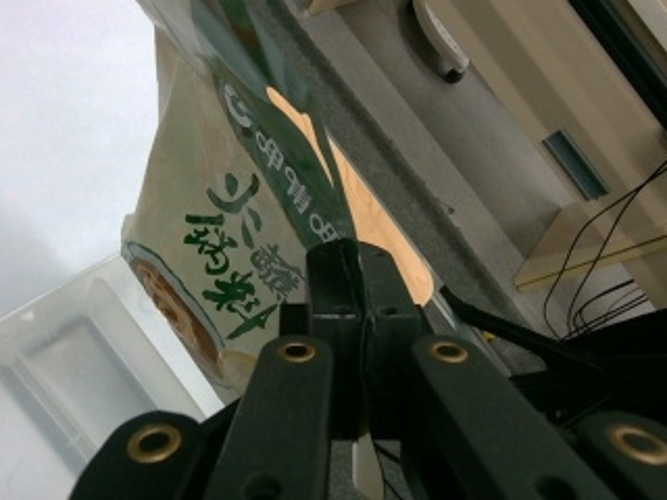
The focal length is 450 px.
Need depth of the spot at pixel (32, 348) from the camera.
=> 10.1 inches
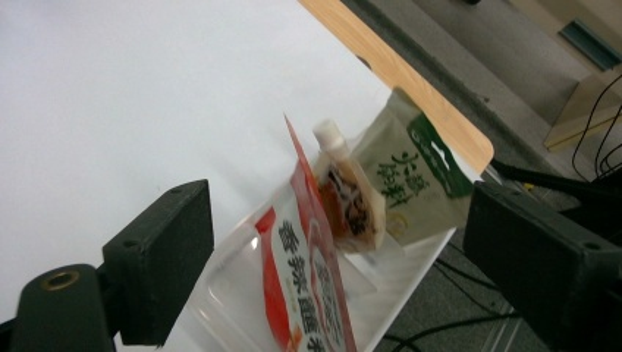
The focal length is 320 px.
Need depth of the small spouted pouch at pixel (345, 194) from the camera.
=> 10.4 inches
